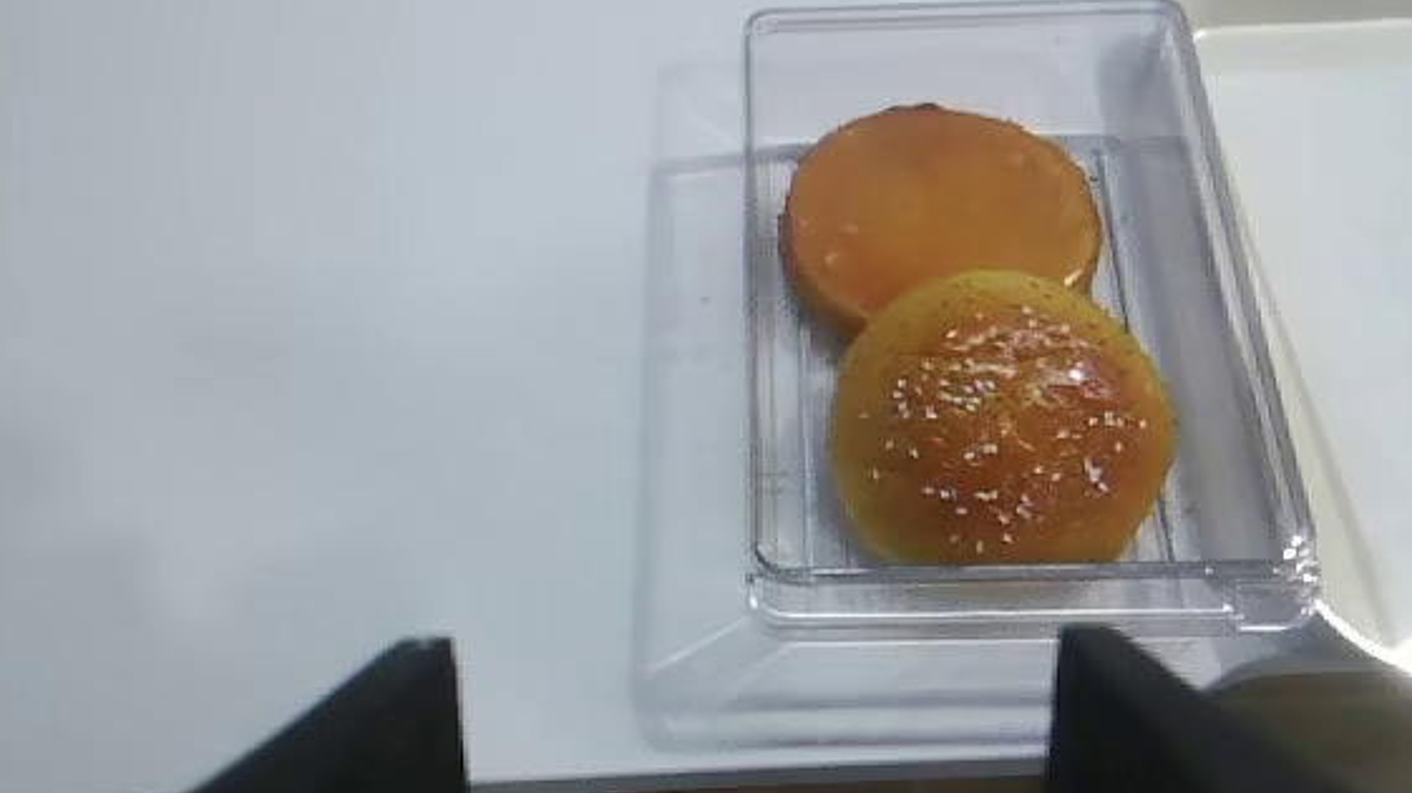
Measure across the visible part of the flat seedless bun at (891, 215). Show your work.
Real size ~ 9.6 cm
Opposite edges: (783, 239), (1086, 173)
Size in the image = sqrt((1086 - 783)**2 + (239 - 173)**2) = 310 px
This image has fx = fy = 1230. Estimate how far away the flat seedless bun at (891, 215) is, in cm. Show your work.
Depth = focal length * real size / size in the image = 1230 * 9.6 / 310 = 38.1 cm
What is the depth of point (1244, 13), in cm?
43.0
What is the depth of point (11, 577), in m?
0.357
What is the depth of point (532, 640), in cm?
34.0
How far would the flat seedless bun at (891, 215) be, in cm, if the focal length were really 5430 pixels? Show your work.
Depth = focal length * real size / size in the image = 5430 * 9.6 / 310 = 168.2 cm
